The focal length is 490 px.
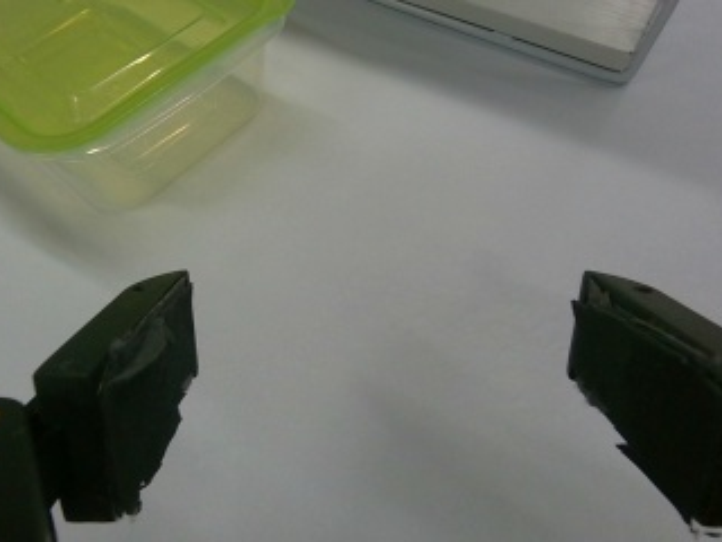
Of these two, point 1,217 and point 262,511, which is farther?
point 1,217

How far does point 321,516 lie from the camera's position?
140 mm

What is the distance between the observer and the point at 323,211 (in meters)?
0.191

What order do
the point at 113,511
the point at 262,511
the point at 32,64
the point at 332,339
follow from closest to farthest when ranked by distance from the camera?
the point at 113,511 → the point at 262,511 → the point at 332,339 → the point at 32,64

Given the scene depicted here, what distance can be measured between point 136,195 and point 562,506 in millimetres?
184

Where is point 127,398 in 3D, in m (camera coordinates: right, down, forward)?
(-0.033, 0.018, 0.068)

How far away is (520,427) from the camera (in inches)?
5.97

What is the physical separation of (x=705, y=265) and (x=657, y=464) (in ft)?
0.433

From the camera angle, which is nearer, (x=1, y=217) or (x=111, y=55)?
(x=1, y=217)

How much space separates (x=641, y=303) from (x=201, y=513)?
0.126 m

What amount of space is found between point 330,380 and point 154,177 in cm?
11.2

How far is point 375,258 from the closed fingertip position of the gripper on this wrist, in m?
0.069

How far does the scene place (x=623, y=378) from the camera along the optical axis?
0.082 meters

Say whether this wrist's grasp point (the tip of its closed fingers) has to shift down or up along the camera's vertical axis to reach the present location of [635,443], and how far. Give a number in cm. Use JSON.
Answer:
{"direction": "down", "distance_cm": 2.2}

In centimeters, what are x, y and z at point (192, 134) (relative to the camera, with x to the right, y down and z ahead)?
(-7.3, -5.9, 21.0)

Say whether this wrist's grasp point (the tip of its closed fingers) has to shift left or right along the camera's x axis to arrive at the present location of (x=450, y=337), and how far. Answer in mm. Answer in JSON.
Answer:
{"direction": "right", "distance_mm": 26}

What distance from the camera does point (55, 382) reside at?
6.2cm

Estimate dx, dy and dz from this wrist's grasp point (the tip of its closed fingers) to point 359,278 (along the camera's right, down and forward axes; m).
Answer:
(-0.004, -0.004, 0.064)

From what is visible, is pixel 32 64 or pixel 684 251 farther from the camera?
pixel 32 64

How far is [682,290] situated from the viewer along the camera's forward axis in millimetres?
174

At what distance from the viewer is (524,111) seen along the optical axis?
0.215m

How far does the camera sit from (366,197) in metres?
0.194

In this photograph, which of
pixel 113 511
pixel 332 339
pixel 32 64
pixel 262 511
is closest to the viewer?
pixel 113 511

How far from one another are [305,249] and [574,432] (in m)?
0.107

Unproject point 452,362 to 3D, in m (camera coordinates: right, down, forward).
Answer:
(0.030, 0.030, 0.162)

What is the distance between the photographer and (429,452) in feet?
0.486

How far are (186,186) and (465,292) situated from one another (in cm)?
11.8
